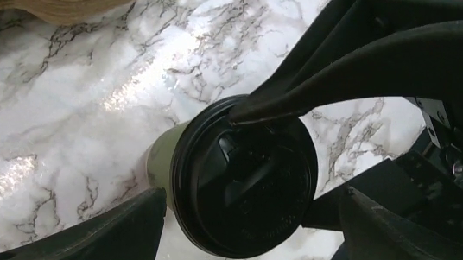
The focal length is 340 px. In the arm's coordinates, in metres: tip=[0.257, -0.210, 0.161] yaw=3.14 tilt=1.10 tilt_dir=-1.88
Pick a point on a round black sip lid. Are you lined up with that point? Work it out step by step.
Round black sip lid: at (243, 182)
Spot straight below the gripper: (230, 196)
Error right in the image ≈ 0.007 m
Error up in the image ≈ 0.006 m
Image right, in the arm's axes = (cos(yaw), sin(yaw)) = (cos(3.14), sin(3.14)) = (-1.000, 0.002)
Image up, in the arm's axes = (-sin(yaw), cos(yaw)) = (-0.002, -1.000)
Move = error right · image right + error up · image up = 0.007 · (-1.000, 0.002) + 0.006 · (-0.002, -1.000) = (-0.007, -0.006) m
Target = tip + move = (0.257, -0.210) + (-0.007, -0.006) = (0.250, -0.216) m
Distance to move = √((-0.007)² + (-0.006)²) = 0.009 m
Lined up (within 0.02 m)? 0.009 < 0.02, so yes
